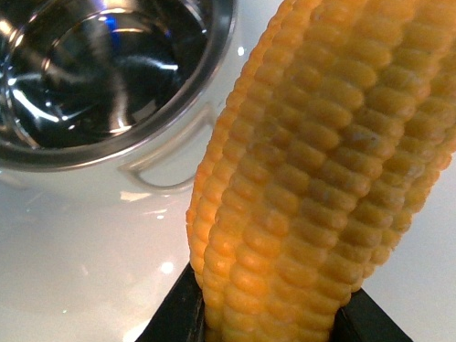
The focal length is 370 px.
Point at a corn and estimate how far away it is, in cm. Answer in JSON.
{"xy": [372, 72], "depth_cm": 6.8}
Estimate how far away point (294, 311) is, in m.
0.071
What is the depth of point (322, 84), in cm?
7.1
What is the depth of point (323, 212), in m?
0.069
